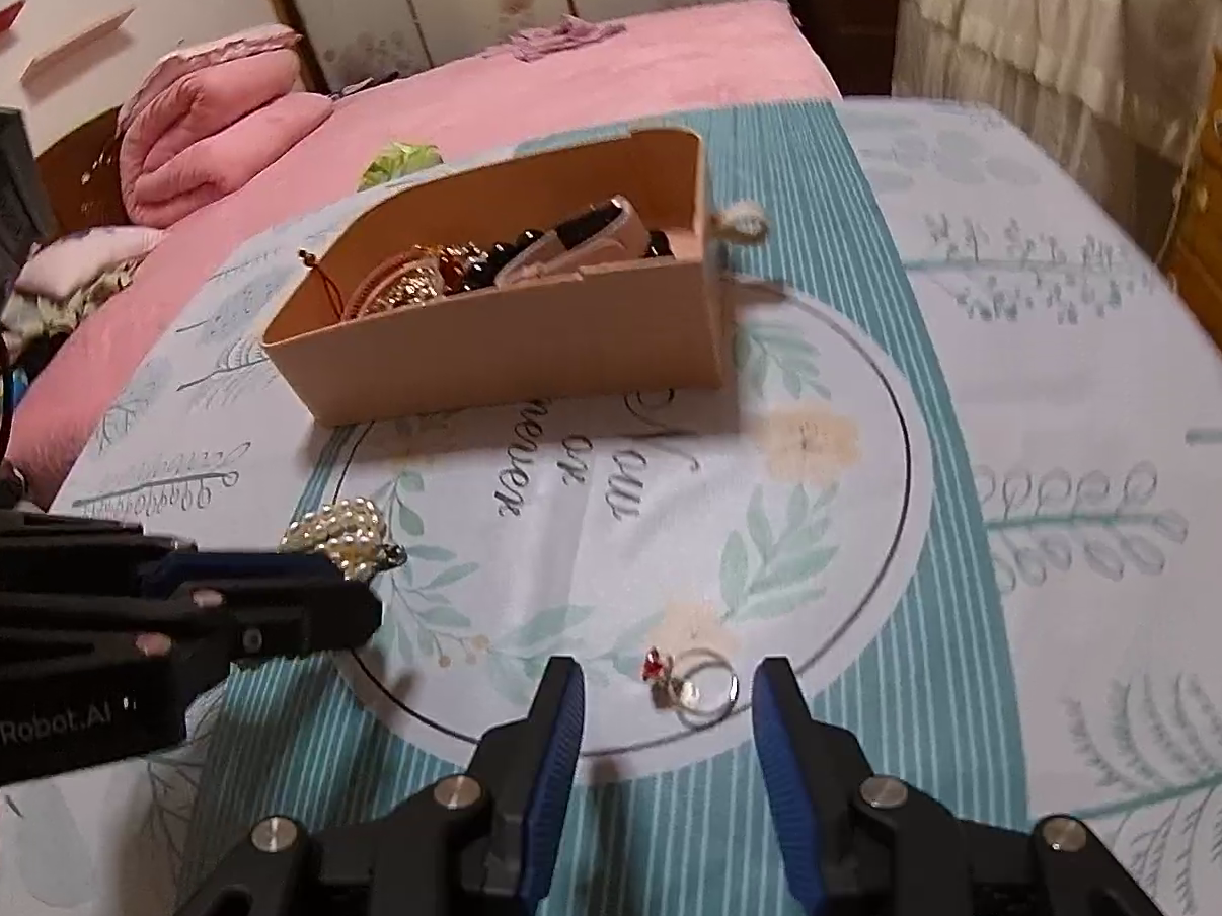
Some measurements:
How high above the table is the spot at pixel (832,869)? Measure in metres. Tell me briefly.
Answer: It's 0.052 m up.
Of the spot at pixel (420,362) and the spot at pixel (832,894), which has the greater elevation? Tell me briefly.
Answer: It's the spot at pixel (832,894).
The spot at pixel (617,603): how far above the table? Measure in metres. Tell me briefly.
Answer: Its height is 0.000 m.
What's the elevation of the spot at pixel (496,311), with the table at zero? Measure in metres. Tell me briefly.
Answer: It's 0.039 m up.
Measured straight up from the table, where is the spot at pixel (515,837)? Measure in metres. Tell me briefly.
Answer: Its height is 0.058 m.
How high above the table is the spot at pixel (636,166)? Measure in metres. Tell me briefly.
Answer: It's 0.032 m up.
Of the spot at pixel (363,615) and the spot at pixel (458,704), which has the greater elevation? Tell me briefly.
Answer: The spot at pixel (363,615) is higher.
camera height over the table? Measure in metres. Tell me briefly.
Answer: The camera is at 0.137 m.
